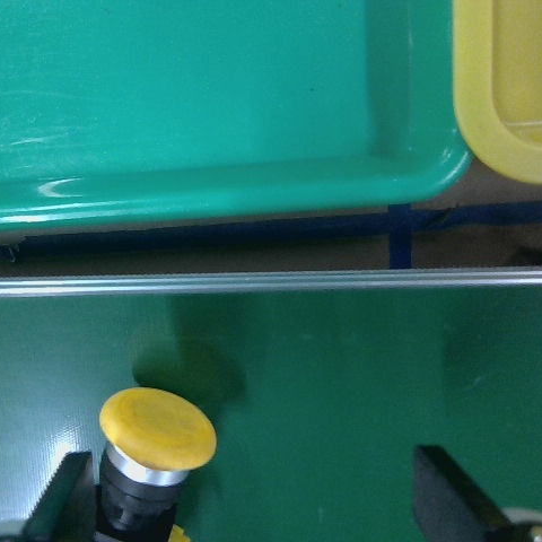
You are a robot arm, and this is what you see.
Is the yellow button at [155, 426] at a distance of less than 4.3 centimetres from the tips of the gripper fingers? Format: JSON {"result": true}
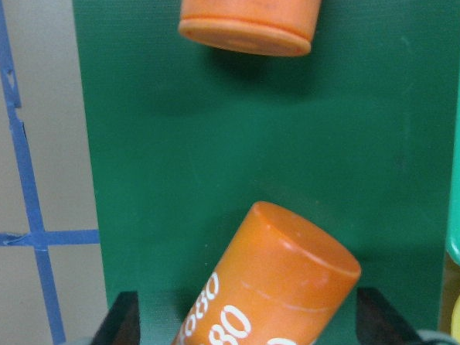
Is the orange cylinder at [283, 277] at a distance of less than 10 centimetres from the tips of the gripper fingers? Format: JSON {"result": true}
